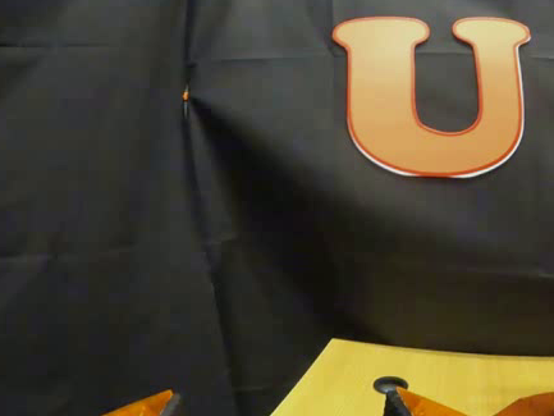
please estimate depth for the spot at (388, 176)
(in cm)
Approximately 59.1 cm
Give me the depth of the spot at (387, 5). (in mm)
Approximately 593 mm
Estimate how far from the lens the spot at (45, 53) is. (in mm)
Approximately 517 mm
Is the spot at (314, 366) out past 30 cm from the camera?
Yes
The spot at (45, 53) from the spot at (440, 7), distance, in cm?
Approximately 62.8 cm
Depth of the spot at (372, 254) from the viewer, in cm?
Approximately 62.5 cm
